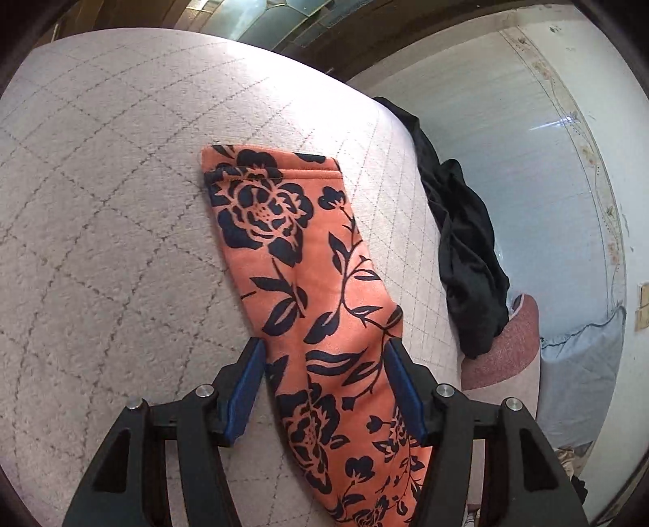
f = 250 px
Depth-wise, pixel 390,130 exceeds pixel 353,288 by 7 in.
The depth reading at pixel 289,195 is 7 in.
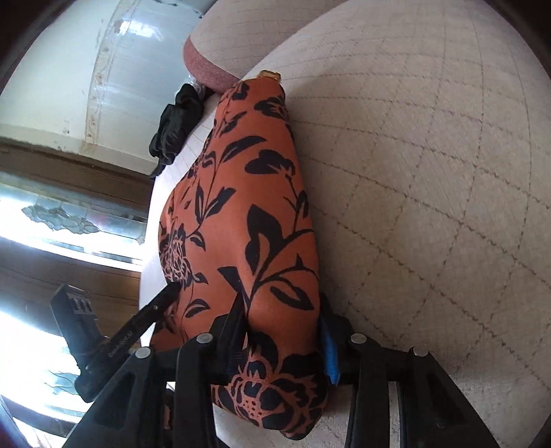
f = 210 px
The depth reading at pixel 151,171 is 43 in.
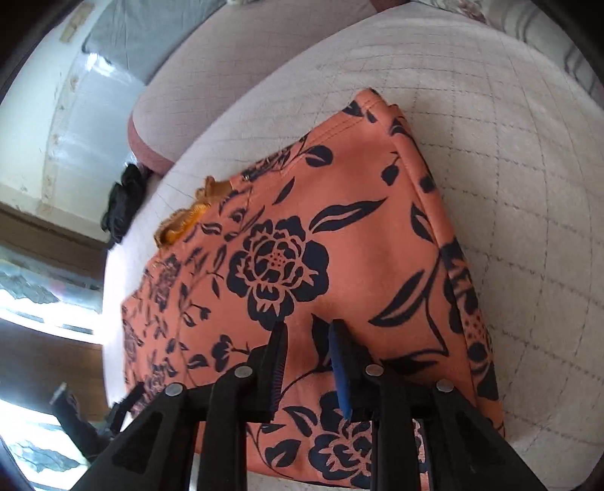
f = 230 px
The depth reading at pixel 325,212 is 5 in.
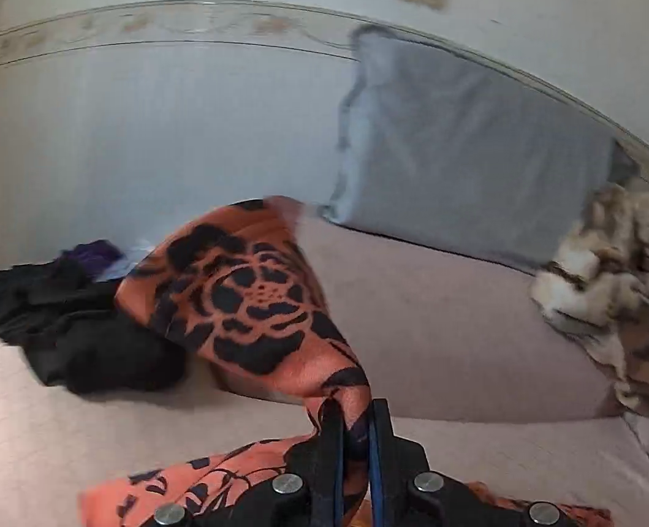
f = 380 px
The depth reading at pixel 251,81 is 26 in.
